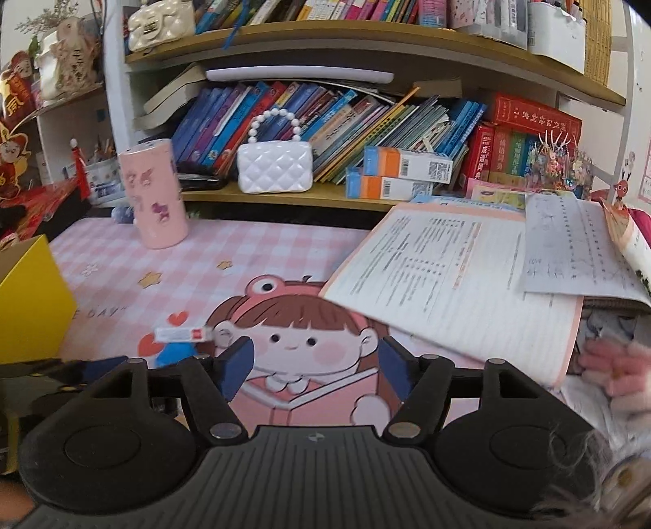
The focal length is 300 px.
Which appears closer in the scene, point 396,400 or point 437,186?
point 396,400

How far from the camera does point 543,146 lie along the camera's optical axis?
1.254 ft

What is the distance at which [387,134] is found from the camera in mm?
472

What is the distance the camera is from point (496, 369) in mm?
77

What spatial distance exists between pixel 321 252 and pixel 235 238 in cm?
13.9

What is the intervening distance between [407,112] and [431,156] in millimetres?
88

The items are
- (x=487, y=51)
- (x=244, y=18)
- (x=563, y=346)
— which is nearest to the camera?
(x=563, y=346)

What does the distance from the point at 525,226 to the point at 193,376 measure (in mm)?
382

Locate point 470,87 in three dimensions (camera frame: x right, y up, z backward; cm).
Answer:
(30.8, 35.9, -46.2)

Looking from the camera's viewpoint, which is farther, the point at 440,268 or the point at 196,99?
the point at 196,99

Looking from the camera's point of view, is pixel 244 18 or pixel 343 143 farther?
pixel 343 143

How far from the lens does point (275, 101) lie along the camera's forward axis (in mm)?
475

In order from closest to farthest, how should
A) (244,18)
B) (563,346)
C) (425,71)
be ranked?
1. (563,346)
2. (244,18)
3. (425,71)

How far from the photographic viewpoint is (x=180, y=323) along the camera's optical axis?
0.315 m

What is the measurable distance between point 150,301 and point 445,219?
1.304ft

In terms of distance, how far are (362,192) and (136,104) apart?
0.463 metres

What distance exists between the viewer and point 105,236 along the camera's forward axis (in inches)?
19.32

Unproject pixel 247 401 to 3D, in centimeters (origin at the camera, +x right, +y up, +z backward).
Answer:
(-5.7, -11.4, -24.1)

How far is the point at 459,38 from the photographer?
0.300 m

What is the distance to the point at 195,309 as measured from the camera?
335 millimetres

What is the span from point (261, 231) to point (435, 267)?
280 mm

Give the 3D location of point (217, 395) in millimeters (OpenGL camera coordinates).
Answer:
(-25, -32, -70)

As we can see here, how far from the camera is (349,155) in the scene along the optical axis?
1.632 feet
